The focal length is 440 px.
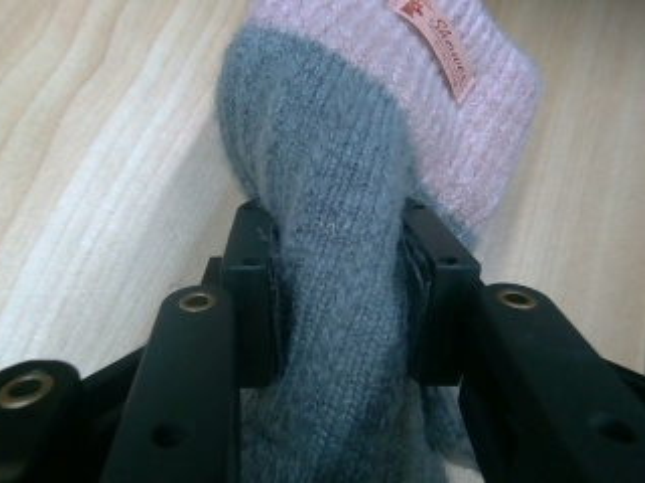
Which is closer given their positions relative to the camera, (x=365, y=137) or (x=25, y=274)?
(x=365, y=137)

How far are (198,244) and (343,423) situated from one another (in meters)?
0.094

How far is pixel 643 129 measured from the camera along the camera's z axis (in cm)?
18.9

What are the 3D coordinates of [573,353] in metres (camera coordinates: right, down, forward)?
(0.036, 0.016, 0.064)

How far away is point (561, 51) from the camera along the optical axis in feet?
0.649

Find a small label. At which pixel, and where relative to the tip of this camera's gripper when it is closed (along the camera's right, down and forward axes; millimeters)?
(446, 49), offset (22, -48, -21)

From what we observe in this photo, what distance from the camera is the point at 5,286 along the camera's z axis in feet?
0.444

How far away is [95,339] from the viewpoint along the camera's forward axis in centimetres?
13.4

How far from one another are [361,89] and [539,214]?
0.395ft

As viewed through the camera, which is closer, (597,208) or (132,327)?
(132,327)

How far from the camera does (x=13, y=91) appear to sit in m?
0.157

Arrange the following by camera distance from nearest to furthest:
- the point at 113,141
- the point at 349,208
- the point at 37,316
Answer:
the point at 349,208, the point at 37,316, the point at 113,141

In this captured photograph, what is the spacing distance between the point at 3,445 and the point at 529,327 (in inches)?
2.87

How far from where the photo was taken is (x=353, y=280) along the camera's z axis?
7.3cm

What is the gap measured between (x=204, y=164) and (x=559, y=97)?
0.492 ft

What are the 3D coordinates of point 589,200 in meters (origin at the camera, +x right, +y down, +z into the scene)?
(0.104, -0.016, 0.175)

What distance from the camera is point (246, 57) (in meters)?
0.079

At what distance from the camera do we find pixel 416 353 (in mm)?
79
